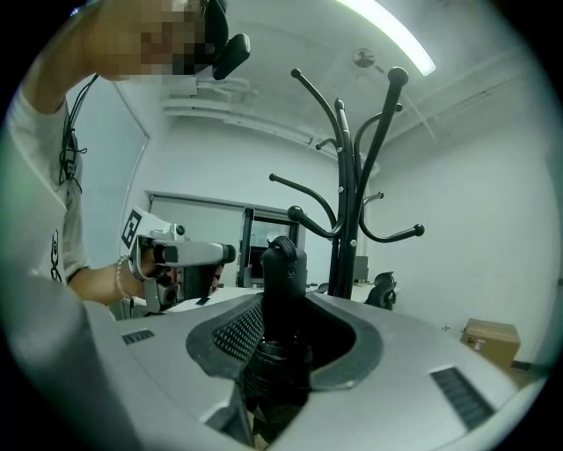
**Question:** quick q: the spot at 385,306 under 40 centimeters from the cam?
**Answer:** No

